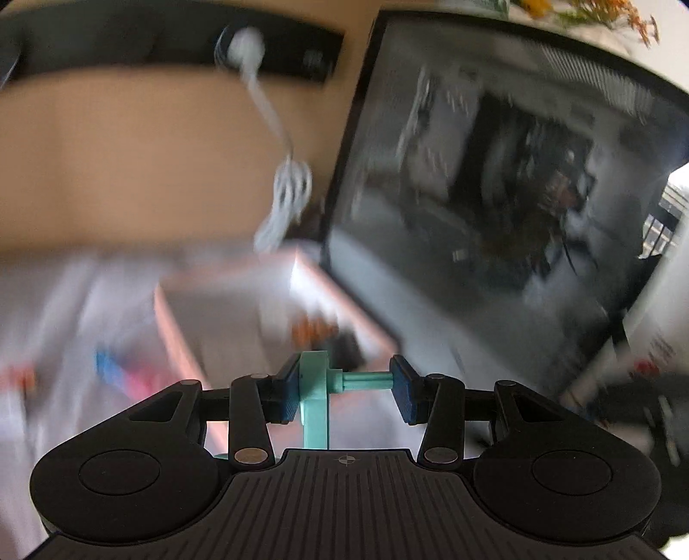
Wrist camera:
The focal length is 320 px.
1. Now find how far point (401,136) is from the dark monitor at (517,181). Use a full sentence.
As the crow flies, the dark monitor at (517,181) to point (401,136) is 136 mm.
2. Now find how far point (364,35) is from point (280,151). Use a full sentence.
As the crow flies, point (280,151) to point (364,35) is 218 mm.
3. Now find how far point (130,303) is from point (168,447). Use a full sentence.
As the crow flies, point (168,447) to point (130,303) is 318 mm.
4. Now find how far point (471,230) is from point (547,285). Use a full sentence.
As the crow flies, point (547,285) to point (471,230) is 98 mm.
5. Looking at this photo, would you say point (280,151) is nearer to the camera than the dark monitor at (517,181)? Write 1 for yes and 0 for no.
0
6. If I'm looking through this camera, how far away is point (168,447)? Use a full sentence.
The range from the camera to point (168,447) is 58 mm.
